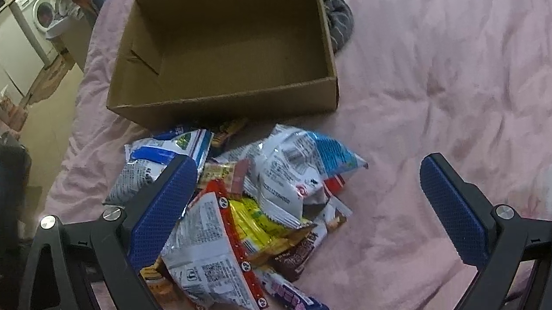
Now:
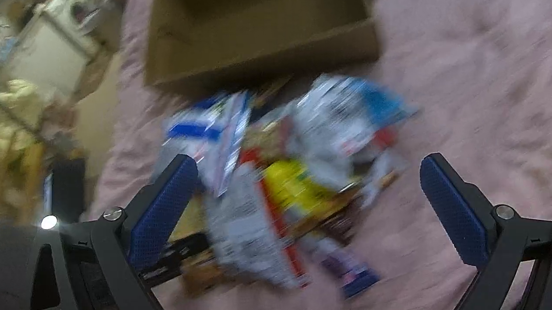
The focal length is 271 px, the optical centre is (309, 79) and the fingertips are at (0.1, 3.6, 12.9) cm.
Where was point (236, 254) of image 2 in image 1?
[199, 277]
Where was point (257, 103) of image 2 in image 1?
[215, 142]
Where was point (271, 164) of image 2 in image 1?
[230, 198]
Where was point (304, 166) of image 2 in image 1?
[260, 204]
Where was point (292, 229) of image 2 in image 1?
[249, 259]
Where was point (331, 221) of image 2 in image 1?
[282, 256]
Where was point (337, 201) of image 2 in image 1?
[290, 239]
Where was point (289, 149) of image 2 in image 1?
[246, 187]
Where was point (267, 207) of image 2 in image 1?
[230, 233]
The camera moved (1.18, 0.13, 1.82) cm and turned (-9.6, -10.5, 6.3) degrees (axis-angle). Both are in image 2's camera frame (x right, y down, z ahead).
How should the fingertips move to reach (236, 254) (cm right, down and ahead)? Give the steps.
Match in image 1: (199, 277)
Lens distortion: too large to triangulate
Depth ≈ 14.7 cm
Right of the camera ≈ -4.8 cm
Down from the camera ≈ 11.6 cm
From the fingertips = (right, down, depth) − fingertips = (-4.8, 11.6, 14.7) − (0.1, 3.6, 12.9) = (-4.9, 8.0, 1.8) cm
Between the fingers? no
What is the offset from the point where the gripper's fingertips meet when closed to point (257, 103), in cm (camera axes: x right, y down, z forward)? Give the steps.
Match in image 1: (215, 142)
Lens distortion: too large to triangulate
Depth ≈ 26.6 cm
Right of the camera = (x − centre x) × depth / focal length = (257 − 309) × 26.6 / 271 = -5.1 cm
Down from the camera = (y − centre y) × depth / focal length = (103 − 79) × 26.6 / 271 = 2.4 cm
From the fingertips = (right, down, depth) − fingertips = (-5.1, 2.4, 26.6) − (0.1, 3.6, 12.9) = (-5.2, -1.2, 13.7) cm
Between the fingers? no
